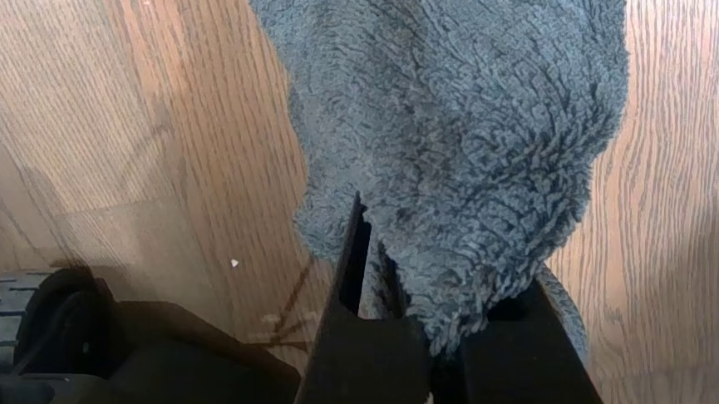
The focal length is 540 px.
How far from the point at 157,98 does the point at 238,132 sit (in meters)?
0.073

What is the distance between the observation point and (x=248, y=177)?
0.488 m

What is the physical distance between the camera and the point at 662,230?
19.89 inches

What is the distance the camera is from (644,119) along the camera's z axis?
0.453 m

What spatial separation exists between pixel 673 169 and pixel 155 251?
492mm

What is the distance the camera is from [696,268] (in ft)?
1.719

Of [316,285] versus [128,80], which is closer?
[128,80]

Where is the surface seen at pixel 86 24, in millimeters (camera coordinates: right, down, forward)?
(-222, -144, 427)

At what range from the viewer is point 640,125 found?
45.6 cm

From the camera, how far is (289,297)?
54.8cm

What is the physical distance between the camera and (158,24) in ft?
1.397

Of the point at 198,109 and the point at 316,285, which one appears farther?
the point at 316,285

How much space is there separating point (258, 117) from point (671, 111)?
356mm

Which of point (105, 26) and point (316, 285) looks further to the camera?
point (316, 285)

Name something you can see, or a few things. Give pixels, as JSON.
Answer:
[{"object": "cloth", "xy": [440, 77]}]

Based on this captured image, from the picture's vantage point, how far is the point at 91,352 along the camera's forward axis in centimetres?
51.2

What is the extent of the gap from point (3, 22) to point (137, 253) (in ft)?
0.758

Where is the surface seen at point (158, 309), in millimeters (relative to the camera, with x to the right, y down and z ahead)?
(-207, 109, 559)
